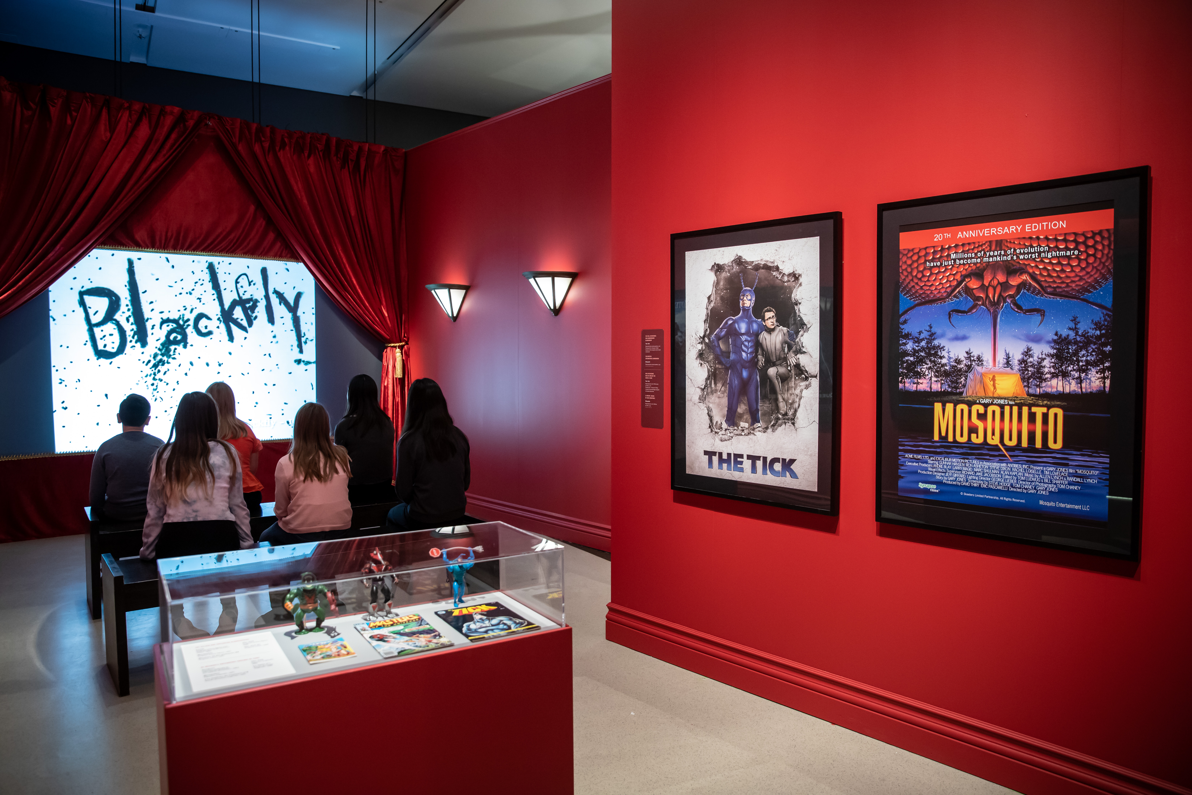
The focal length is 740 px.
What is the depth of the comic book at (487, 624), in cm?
213.9
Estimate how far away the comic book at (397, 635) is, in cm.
201.4
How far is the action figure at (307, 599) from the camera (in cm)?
193.4
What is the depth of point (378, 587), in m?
2.059
